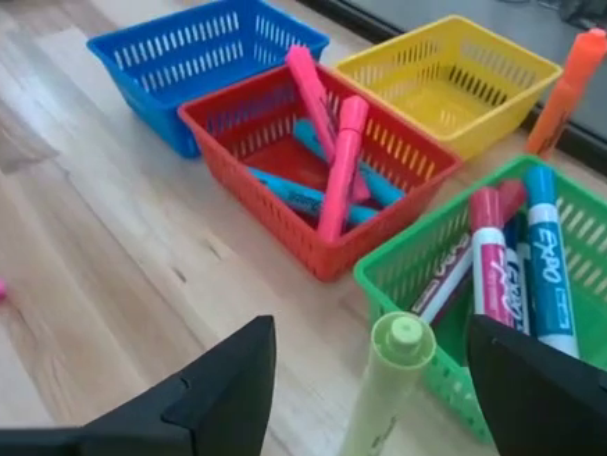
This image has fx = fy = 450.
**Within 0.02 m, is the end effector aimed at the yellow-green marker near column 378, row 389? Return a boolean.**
false

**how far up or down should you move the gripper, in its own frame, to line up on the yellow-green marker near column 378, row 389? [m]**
0.03 m down

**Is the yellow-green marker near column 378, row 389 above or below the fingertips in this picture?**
below

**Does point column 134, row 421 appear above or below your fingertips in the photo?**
below

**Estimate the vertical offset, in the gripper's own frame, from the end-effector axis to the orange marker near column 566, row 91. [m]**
0.05 m up

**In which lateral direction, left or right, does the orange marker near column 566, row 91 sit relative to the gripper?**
right

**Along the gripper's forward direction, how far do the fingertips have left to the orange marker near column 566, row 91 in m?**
0.19 m

